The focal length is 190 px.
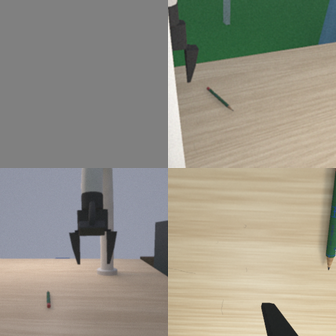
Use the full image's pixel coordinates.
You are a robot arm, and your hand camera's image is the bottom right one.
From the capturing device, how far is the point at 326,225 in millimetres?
217

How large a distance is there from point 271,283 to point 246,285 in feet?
0.10

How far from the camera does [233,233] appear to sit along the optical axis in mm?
204

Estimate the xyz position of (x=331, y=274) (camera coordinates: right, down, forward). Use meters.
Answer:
(0.095, 0.028, 0.260)

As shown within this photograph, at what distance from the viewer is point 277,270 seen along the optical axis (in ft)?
0.80

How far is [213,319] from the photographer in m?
0.28

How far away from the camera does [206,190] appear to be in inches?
6.80

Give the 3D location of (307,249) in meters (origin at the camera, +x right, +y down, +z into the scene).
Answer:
(0.060, -0.002, 0.232)

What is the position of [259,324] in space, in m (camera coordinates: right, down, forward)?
(0.011, 0.112, 0.304)

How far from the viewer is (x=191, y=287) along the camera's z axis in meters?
0.24

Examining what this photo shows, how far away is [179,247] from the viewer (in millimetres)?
203

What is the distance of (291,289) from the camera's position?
10.49 inches

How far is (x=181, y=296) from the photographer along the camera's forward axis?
0.813 ft
